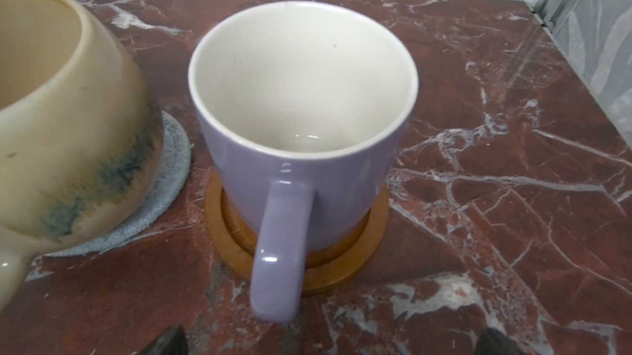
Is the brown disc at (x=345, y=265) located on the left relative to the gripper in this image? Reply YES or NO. NO
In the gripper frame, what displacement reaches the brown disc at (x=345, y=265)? right 1.2 centimetres / down 2.9 centimetres / forward 6.1 centimetres
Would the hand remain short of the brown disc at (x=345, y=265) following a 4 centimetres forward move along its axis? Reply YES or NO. YES
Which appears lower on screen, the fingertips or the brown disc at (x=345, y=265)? the fingertips
